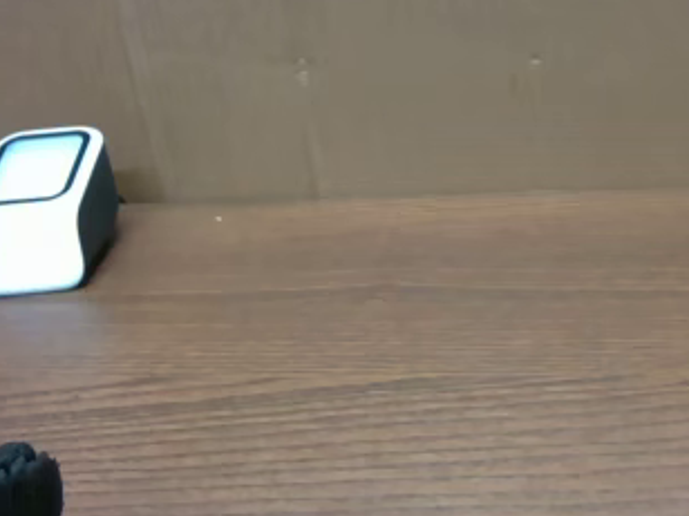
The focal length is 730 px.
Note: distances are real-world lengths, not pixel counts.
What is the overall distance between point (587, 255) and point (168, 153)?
1.239 ft

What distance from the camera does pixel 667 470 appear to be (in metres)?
0.32

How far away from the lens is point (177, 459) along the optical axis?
381mm

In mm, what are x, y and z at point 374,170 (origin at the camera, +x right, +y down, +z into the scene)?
(28, -76, 632)

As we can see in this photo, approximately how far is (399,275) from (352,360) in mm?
99

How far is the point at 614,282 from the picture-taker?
1.527ft

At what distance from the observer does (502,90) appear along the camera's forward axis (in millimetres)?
575

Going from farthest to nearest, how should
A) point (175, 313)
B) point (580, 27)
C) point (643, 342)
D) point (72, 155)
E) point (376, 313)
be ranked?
point (72, 155) → point (580, 27) → point (175, 313) → point (376, 313) → point (643, 342)

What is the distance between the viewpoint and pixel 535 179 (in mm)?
606

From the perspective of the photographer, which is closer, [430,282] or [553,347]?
[553,347]

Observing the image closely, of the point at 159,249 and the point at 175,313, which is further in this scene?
the point at 159,249

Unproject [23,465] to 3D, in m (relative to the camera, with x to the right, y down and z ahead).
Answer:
(-0.038, 0.025, 0.094)

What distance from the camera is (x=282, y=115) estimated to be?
0.62 meters

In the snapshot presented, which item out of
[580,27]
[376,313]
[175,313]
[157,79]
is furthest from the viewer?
[157,79]

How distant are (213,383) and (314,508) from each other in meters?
0.12

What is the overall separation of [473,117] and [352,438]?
31.9 centimetres

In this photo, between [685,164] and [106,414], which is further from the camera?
[685,164]

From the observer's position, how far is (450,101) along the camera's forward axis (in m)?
0.59

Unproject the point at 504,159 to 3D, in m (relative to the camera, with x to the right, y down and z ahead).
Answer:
(0.137, -0.084, 0.603)

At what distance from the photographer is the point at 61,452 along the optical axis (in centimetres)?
39.8

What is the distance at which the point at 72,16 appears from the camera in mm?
622

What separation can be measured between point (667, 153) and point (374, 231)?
251mm

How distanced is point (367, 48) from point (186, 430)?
334 millimetres
